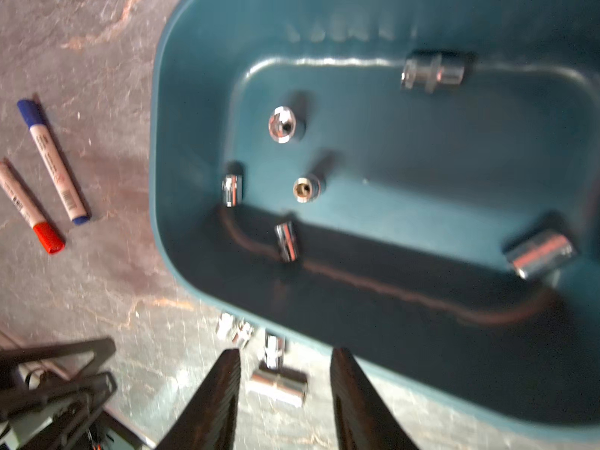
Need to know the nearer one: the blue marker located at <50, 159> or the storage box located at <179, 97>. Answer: storage box
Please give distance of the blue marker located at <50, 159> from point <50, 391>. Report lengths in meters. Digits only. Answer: 0.241
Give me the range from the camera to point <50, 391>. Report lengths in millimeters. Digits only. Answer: 133
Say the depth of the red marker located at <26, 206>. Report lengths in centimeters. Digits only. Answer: 28.8
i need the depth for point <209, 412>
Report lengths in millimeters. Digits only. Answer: 66
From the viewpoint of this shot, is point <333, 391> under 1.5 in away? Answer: no
